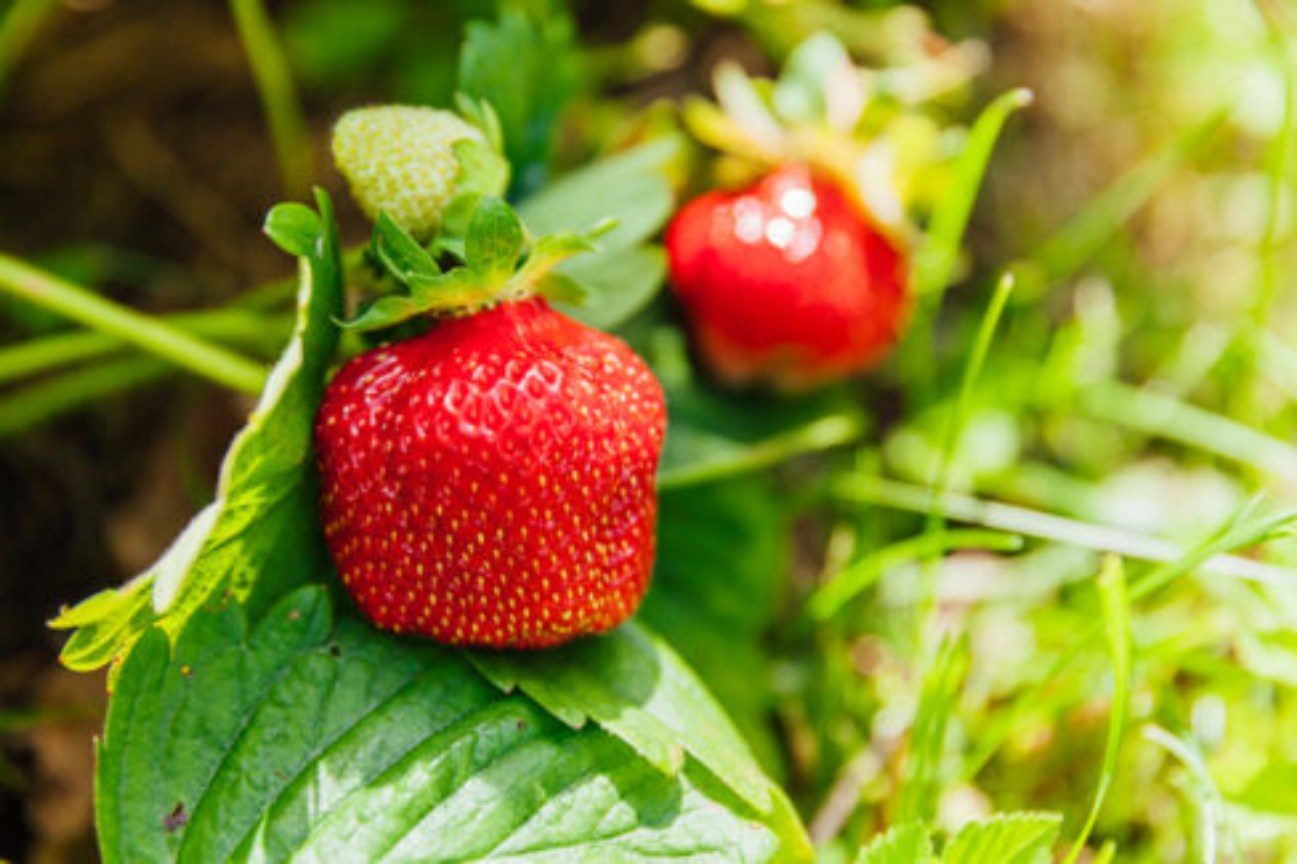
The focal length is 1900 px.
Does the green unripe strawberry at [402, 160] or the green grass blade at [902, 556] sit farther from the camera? I think the green grass blade.
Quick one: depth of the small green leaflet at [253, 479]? That's 17.8 centimetres.
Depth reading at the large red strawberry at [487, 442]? Depth: 18.4 centimetres.
